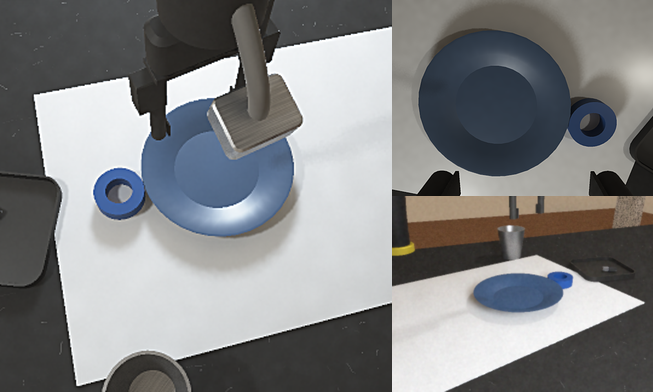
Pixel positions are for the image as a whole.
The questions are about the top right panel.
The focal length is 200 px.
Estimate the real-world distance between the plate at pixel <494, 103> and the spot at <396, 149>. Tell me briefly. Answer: Straight-line distance, the plate at pixel <494, 103> to the spot at <396, 149>: 6.1 inches.
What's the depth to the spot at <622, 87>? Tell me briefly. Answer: From the lens, the spot at <622, 87> is about 10.1 inches away.
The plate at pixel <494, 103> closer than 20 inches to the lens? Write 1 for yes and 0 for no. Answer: 1
